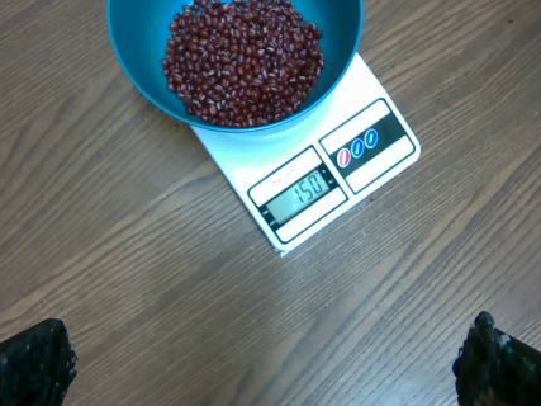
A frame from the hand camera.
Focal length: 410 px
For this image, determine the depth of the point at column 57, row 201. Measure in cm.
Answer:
about 35.6 centimeters
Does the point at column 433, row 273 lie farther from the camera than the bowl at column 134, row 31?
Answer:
yes
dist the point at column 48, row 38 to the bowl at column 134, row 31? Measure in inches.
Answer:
about 5.1 inches
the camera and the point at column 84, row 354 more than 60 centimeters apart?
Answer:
no
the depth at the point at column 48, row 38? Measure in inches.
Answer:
about 14.5 inches
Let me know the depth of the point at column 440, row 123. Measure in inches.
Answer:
about 14.6 inches
